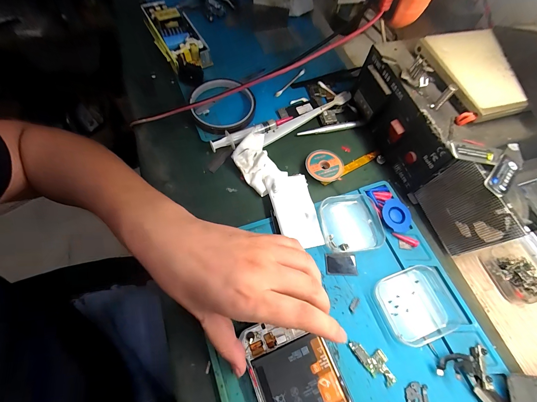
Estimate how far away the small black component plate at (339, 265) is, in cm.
26.7
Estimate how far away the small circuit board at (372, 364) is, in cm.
23.2
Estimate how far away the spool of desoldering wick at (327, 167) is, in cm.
31.3
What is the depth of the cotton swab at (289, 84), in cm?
37.5
